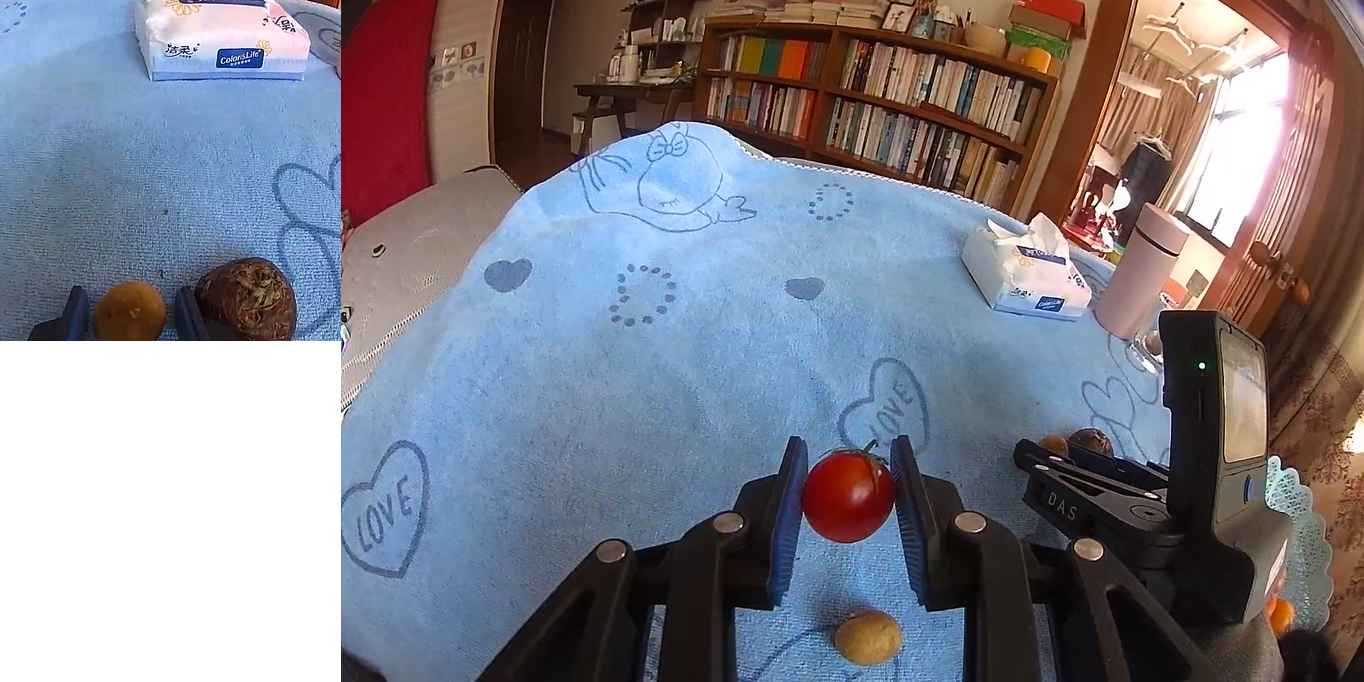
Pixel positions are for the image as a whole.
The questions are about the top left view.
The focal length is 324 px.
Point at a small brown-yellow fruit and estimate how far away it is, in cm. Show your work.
Location: (128, 326)
Edges: (92, 321), (165, 317)
Size in the image = √((165 - 92)² + (321 - 317)²) = 73 px
Physical size ≈ 2.5 cm
Distance = focal length × physical size / size in the image = 324 × 2.5 / 73 = 11.1 cm
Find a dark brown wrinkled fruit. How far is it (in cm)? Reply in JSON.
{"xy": [246, 305], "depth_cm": 10.3}
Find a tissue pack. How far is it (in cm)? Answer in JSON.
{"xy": [222, 35], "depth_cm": 18.7}
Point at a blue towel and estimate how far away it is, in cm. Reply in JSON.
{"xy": [80, 145], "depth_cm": 17.6}
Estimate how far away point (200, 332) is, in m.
0.090
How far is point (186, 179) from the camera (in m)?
0.158
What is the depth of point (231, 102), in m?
0.194
